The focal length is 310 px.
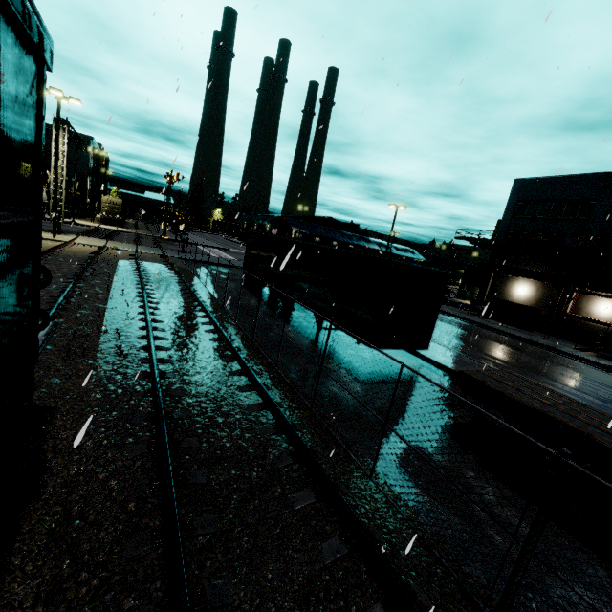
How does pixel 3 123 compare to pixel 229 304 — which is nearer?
pixel 3 123

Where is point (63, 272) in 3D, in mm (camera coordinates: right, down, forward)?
(-10899, -1526, 13758)

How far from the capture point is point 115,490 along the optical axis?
3.91 meters

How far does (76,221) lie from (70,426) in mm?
47826

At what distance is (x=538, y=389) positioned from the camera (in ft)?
24.6

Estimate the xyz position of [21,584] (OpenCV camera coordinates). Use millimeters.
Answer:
(-2624, 2571, 2822)

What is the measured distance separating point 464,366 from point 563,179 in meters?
30.5

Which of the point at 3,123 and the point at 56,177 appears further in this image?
the point at 56,177

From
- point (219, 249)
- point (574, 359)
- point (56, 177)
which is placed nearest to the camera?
point (574, 359)

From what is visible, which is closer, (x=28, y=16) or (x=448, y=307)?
(x=28, y=16)

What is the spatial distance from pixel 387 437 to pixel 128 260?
19934 mm

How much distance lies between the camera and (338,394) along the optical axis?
8.41 meters

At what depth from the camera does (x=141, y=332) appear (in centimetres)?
888

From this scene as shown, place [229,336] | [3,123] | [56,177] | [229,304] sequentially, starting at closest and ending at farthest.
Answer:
[3,123] < [229,336] < [229,304] < [56,177]

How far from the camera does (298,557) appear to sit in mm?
3525

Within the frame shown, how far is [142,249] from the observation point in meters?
27.1

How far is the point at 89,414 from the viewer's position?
527 centimetres

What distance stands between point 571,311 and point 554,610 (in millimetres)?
33655

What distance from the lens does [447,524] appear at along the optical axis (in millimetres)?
4559

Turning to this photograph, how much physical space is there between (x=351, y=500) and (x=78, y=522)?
3405mm

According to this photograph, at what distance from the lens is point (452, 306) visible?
33.8 metres

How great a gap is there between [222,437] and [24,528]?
2.51m

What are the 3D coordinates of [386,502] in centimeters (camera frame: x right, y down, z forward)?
(123, 298, 464)
